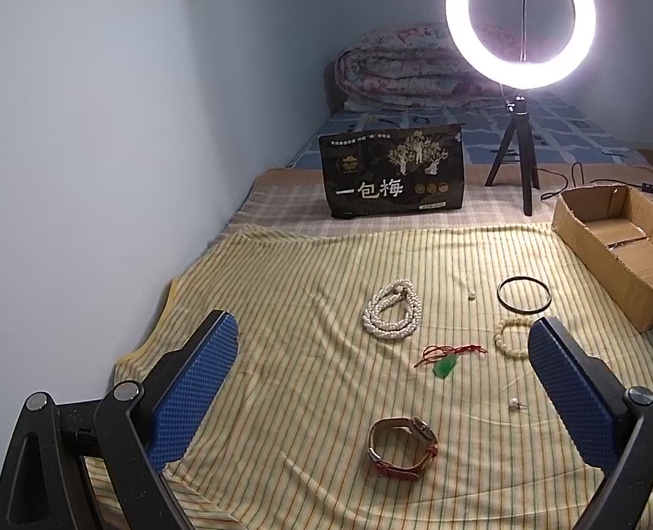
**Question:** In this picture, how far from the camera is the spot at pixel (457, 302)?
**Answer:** Maybe 16.6 inches.

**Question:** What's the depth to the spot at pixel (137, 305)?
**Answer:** Roughly 17.6 inches.

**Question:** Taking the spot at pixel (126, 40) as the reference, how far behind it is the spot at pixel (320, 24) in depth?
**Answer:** Estimated 29.4 inches.

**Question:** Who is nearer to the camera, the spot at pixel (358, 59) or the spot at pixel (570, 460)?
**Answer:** The spot at pixel (570, 460) is nearer the lens.

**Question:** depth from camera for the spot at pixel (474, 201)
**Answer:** It's about 23.9 inches away.

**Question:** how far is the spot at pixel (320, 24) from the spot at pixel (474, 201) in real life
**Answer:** The distance is about 37.5 inches.

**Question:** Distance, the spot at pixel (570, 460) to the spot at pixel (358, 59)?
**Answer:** approx 51.1 inches

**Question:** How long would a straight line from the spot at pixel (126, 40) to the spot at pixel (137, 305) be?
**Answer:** That's roughly 13.8 inches.

